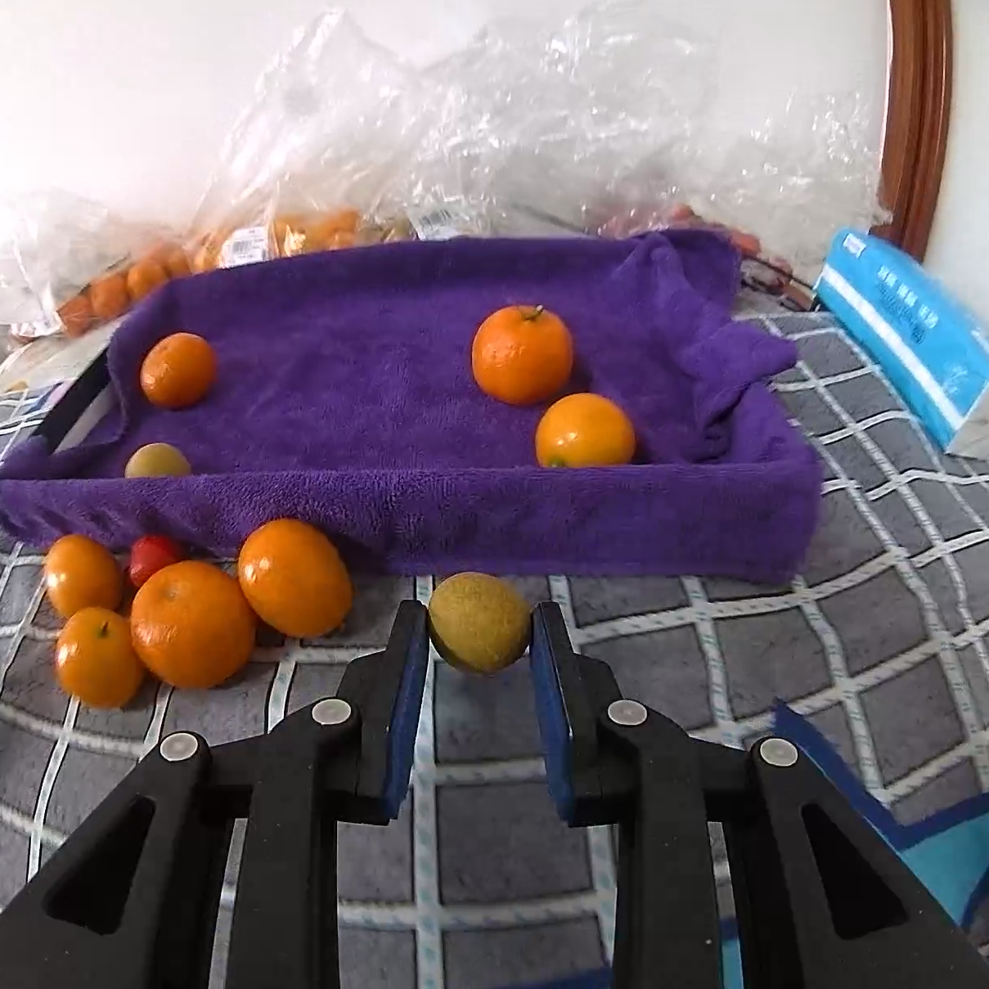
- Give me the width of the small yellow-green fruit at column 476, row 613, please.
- 0.9 inches, roughly.
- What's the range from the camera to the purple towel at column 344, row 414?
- 8.3 inches, roughly.
